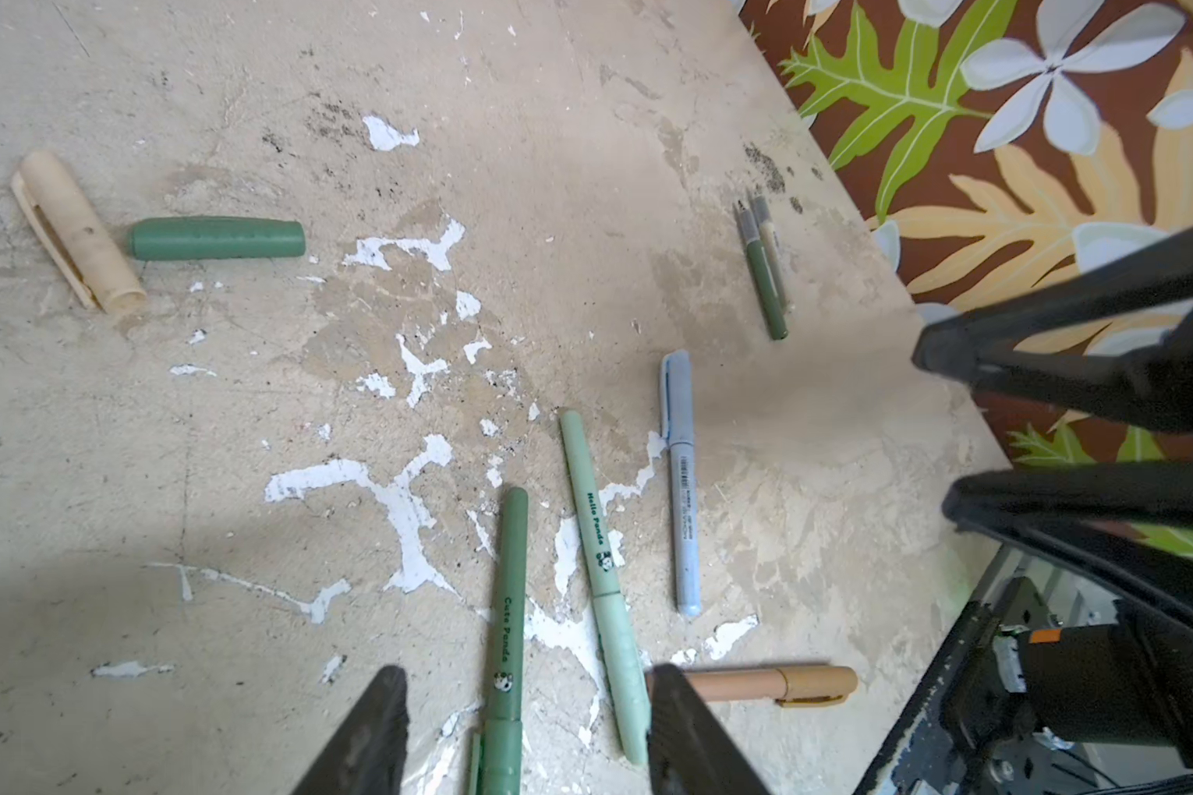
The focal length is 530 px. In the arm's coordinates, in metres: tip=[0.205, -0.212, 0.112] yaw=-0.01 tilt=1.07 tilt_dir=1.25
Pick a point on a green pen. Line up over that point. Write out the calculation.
Green pen: at (613, 622)
Spot straight below the gripper: (372, 713)
Gap right in the image ≈ 0.093 m
Gap up in the image ≈ 0.031 m
Image right, in the arm's axes = (cos(yaw), sin(yaw)) = (cos(-0.01), sin(-0.01)) = (1.000, -0.010)
Image up, in the arm's axes = (-sin(yaw), cos(yaw)) = (0.010, 1.000)
Move = gap right × image right + gap up × image up = 0.093 × (1.000, -0.010) + 0.031 × (0.010, 1.000) = (0.093, 0.030) m
Goal = tip + move = (0.205, -0.212) + (0.093, 0.030) = (0.298, -0.182) m
Length of the move = √(0.093² + 0.030²) = 0.098 m
Lined up already (within 0.02 m)? 0.098 ≥ 0.02, so no
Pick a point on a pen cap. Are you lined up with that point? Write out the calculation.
Pen cap: at (675, 365)
Spot straight below the gripper: (372, 713)
Gap right in the image ≈ 0.147 m
Gap up in the image ≈ 0.164 m
Image right, in the arm's axes = (cos(yaw), sin(yaw)) = (cos(-0.01), sin(-0.01)) = (1.000, -0.010)
Image up, in the arm's axes = (-sin(yaw), cos(yaw)) = (0.010, 1.000)
Move = gap right × image right + gap up × image up = 0.147 × (1.000, -0.010) + 0.164 × (0.010, 1.000) = (0.149, 0.163) m
Goal = tip + move = (0.205, -0.212) + (0.149, 0.163) = (0.354, -0.049) m
Length of the move = √(0.149² + 0.163²) = 0.221 m
Lined up (within 0.02 m)? 0.221 ≥ 0.02, so no
